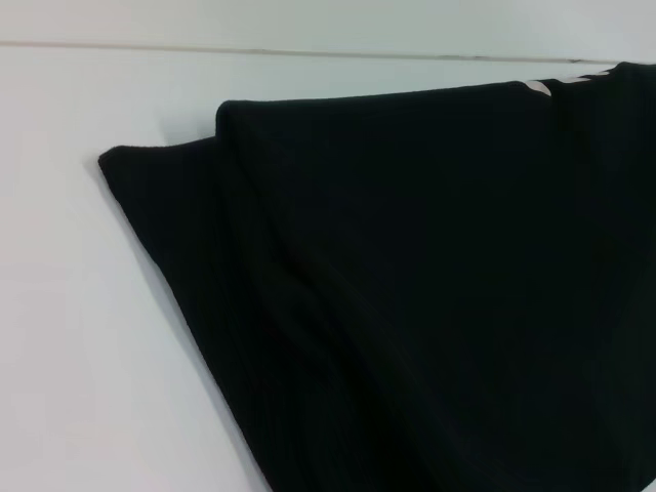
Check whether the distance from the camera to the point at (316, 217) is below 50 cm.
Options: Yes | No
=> Yes
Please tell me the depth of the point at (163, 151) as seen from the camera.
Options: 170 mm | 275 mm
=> 275 mm
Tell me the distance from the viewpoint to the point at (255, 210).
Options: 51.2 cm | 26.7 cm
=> 26.7 cm
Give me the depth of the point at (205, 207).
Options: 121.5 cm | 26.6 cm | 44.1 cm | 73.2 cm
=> 26.6 cm
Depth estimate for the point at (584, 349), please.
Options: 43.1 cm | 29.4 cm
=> 29.4 cm
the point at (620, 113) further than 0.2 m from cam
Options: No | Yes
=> Yes
